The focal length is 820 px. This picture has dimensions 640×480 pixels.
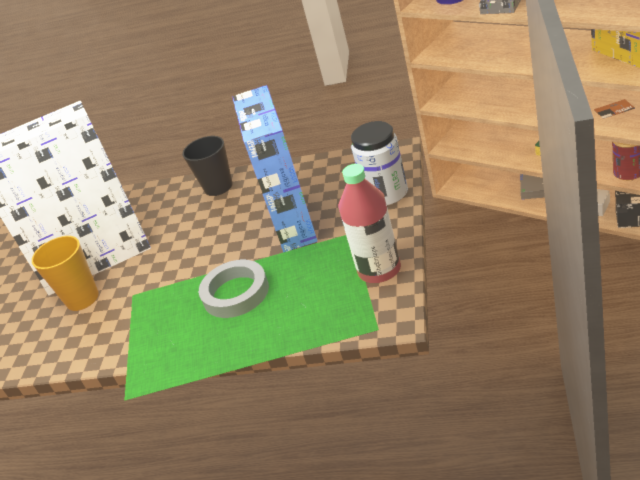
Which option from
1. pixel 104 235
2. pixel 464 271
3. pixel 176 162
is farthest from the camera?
pixel 176 162

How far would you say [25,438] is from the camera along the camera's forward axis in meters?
2.15

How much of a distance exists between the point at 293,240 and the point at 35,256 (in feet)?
1.38

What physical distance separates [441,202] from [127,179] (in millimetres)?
1227

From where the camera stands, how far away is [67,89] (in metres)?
3.84

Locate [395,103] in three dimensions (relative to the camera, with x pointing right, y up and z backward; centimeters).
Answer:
(27.5, 49.8, -300.9)

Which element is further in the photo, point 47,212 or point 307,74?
point 307,74

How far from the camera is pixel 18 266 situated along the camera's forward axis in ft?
4.99

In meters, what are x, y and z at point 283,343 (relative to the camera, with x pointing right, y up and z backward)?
(-0.053, -0.150, -1.193)

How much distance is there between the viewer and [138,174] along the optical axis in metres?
3.07

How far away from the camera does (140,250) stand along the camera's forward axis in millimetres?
1454

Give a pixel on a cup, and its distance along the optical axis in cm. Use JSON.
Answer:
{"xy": [68, 273], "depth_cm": 131.7}

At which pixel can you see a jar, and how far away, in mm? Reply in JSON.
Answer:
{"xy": [380, 159], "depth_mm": 1325}

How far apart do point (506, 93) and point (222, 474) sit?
4.128 ft

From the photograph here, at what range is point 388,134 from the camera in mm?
1319

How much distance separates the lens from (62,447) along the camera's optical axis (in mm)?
2089

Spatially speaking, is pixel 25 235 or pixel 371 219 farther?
pixel 25 235

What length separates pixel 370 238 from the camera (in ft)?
3.91

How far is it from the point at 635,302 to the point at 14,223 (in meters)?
1.43
